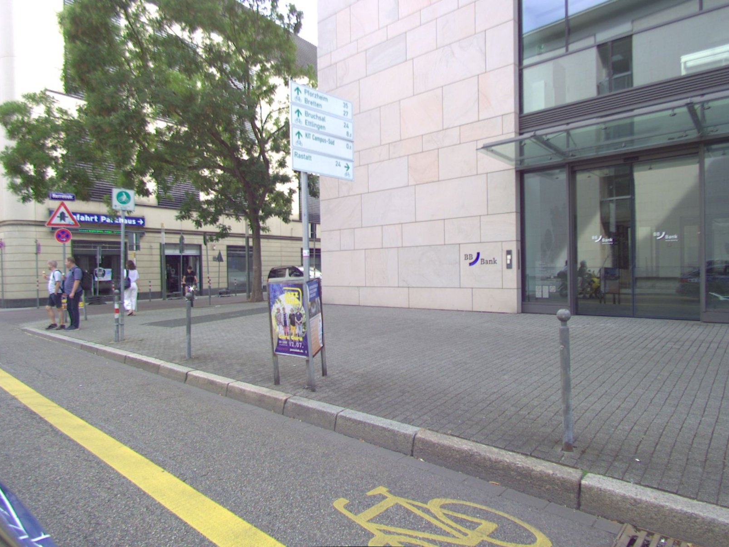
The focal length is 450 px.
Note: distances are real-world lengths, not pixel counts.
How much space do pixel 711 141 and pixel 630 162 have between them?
4.51 feet

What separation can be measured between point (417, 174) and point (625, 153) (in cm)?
503

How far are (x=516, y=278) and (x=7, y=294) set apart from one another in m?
24.7

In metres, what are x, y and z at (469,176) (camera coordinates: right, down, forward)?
(2.66, -2.38, 11.50)

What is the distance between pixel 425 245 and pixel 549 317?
3843 mm

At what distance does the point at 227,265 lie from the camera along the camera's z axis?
3282cm

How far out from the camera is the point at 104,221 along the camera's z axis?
2579 cm

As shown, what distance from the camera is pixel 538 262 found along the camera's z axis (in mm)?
10655

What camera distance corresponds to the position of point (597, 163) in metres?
9.92

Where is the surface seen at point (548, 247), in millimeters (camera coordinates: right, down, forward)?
(11384, -1578, 28076)

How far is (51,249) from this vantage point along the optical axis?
2384cm

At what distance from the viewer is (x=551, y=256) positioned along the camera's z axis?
91.3ft

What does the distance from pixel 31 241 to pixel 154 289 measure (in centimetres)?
696

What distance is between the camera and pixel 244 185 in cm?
1916

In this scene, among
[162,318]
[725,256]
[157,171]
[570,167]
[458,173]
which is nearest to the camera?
[725,256]

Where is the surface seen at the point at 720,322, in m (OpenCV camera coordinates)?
(6.48, 0.88, 8.29)

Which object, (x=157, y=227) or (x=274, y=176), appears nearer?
(x=274, y=176)

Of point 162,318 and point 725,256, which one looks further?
point 162,318

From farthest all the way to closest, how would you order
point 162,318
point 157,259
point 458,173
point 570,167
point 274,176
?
1. point 157,259
2. point 274,176
3. point 162,318
4. point 458,173
5. point 570,167

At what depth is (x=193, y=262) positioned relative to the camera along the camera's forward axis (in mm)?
31014

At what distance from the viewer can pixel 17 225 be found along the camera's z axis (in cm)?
2281

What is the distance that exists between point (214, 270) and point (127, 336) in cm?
2275

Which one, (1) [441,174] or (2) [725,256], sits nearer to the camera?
(2) [725,256]
